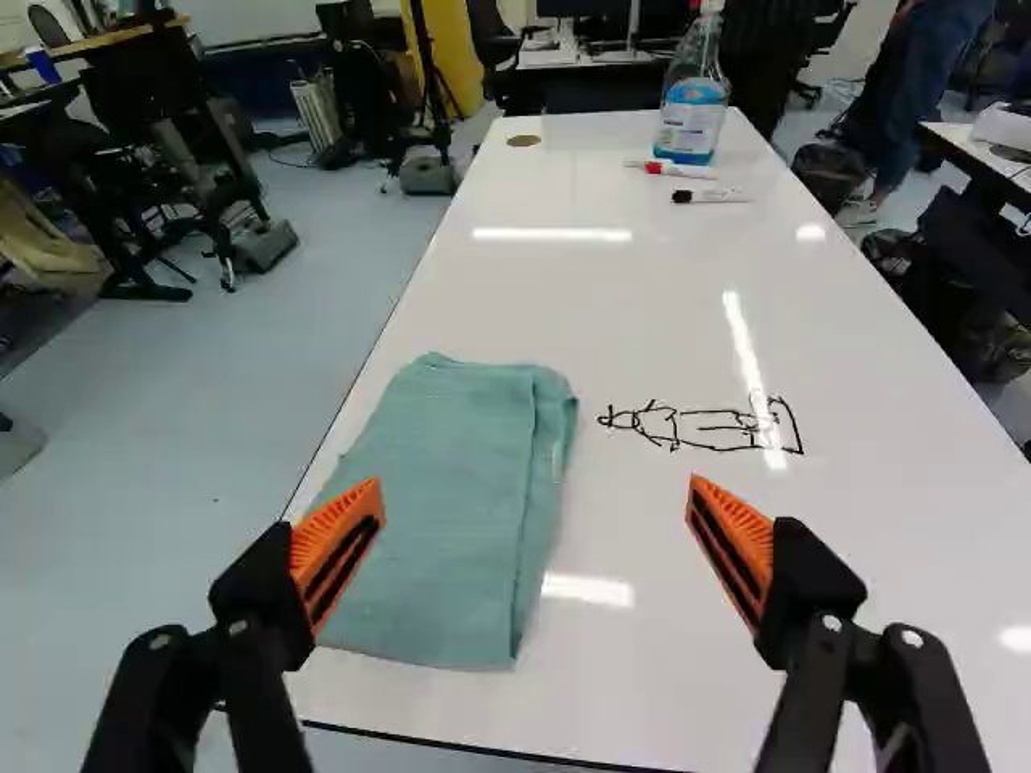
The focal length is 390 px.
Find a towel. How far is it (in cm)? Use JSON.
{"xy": [442, 506], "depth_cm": 26.1}
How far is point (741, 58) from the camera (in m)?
1.357
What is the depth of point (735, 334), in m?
0.395
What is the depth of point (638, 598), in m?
0.231
